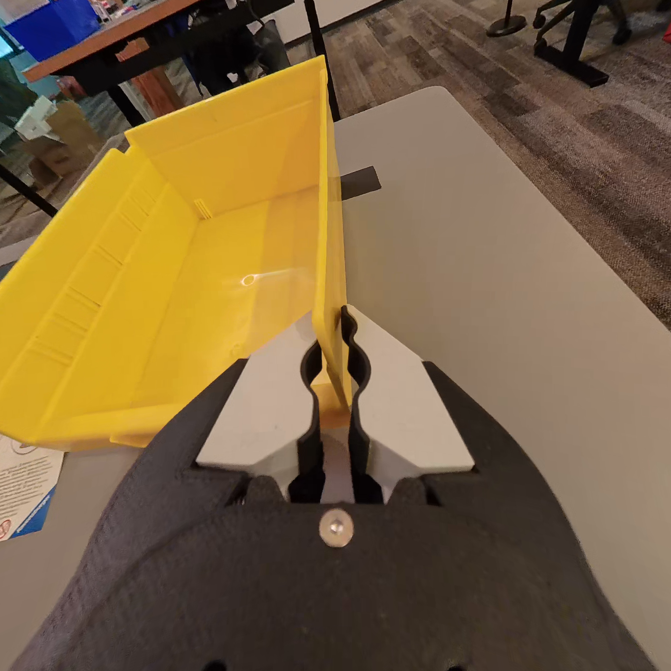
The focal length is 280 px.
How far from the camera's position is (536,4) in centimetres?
209.5

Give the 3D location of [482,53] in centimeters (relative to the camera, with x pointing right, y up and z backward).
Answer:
(100.2, 192.9, -192.4)

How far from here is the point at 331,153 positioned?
0.196 metres

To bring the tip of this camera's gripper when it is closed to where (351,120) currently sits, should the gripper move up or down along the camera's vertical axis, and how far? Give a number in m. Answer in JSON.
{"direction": "up", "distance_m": 0.285}

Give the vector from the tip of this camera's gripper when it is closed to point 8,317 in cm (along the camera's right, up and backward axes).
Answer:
(-19.5, -0.4, -1.5)

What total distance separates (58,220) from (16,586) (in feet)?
0.808

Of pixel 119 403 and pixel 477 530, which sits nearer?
pixel 477 530

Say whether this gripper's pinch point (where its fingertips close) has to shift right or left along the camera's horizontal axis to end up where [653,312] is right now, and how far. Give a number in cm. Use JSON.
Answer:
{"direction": "right", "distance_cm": 90.9}

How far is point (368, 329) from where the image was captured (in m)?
0.112

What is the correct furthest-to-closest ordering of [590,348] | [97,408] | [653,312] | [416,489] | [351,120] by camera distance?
[653,312] → [351,120] → [97,408] → [590,348] → [416,489]

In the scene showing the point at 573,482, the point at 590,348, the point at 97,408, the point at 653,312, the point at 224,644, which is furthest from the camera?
the point at 653,312

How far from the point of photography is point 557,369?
0.161 m

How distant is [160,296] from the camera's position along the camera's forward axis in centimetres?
27.3

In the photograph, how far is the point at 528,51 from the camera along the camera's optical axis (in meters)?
1.768

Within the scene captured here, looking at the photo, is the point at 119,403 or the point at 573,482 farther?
the point at 119,403

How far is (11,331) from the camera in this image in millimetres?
168

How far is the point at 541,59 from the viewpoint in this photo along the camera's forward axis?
1671 mm

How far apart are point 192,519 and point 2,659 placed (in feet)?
0.815

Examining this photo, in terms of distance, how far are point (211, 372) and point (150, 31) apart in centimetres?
163.5

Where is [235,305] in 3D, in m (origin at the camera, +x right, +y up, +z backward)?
(-0.091, 0.027, -0.254)

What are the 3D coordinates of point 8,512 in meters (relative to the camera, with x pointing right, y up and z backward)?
(-0.247, -0.134, -0.213)

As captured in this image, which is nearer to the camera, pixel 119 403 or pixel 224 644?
pixel 224 644

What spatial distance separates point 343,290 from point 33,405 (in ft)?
0.664

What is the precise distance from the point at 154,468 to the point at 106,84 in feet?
5.844

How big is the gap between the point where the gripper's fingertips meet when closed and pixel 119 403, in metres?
0.193

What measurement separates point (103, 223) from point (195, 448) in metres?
0.261

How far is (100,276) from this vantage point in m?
0.223
